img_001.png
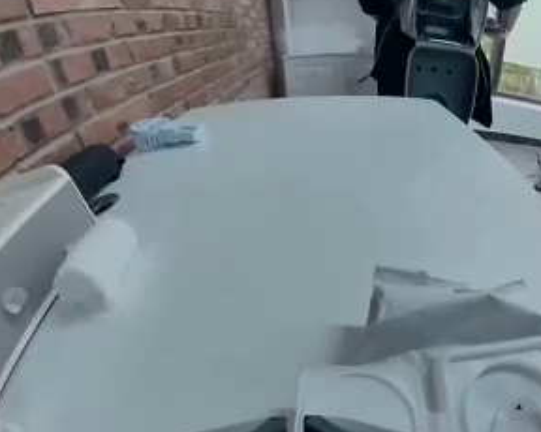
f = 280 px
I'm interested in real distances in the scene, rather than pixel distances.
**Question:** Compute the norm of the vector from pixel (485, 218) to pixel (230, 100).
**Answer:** I'd say 1.131 metres.

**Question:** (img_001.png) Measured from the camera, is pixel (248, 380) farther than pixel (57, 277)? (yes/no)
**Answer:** no

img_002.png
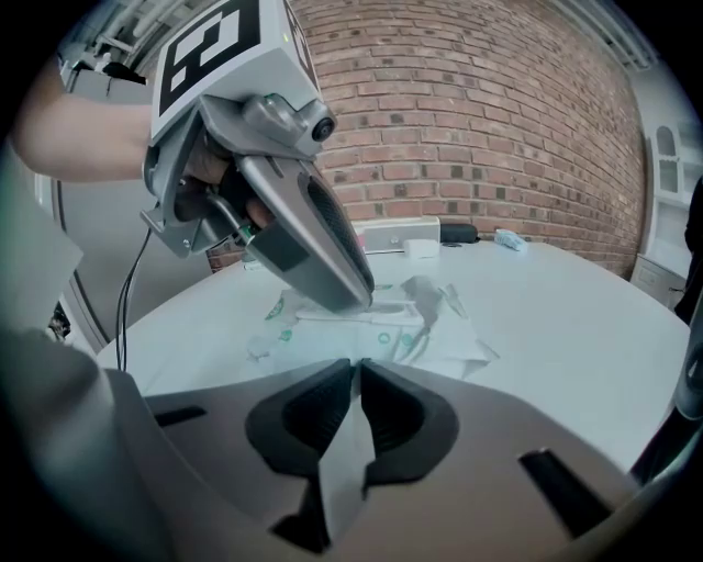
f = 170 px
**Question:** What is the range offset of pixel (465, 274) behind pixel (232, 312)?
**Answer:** Around 0.043 metres deeper.

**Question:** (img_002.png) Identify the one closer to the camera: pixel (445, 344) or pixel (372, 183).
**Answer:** Pretty sure it's pixel (445, 344).

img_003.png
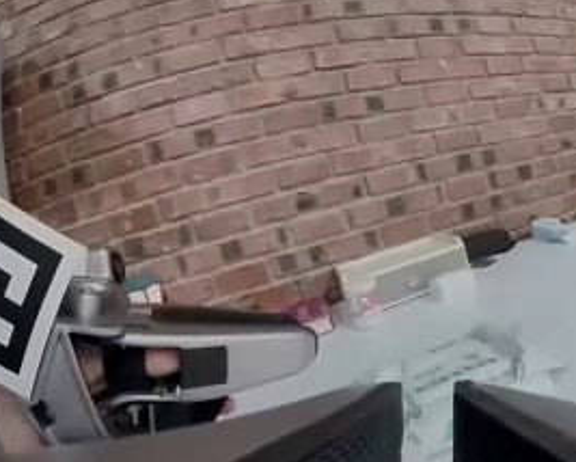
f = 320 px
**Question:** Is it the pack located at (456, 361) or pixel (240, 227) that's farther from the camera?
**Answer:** That's pixel (240, 227).

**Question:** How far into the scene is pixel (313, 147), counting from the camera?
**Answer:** Its depth is about 0.691 metres.

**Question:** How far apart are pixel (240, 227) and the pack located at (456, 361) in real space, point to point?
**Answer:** Estimated: 0.522 metres.

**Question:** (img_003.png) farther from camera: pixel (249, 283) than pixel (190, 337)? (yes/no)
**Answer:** yes

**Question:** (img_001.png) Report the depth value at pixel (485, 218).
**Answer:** 0.226 metres from the camera.

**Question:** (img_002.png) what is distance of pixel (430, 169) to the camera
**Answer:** Maybe 0.445 metres.

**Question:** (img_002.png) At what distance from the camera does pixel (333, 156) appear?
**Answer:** It's 0.455 metres away.

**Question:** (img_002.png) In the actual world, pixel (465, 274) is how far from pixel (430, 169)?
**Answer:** Approximately 0.385 metres.

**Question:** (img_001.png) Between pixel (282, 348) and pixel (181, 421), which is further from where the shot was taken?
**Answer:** Pixel (282, 348) is more distant.

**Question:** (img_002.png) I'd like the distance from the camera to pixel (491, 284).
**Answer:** It's about 0.223 metres away.

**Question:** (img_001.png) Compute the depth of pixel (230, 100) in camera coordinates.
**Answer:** Pixel (230, 100) sits about 1.184 metres away.

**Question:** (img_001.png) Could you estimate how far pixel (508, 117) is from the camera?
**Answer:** 2.214 metres or so.

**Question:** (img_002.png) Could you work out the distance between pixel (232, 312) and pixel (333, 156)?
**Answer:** The distance is about 0.513 metres.

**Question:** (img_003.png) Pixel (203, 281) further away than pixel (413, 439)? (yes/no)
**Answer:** yes

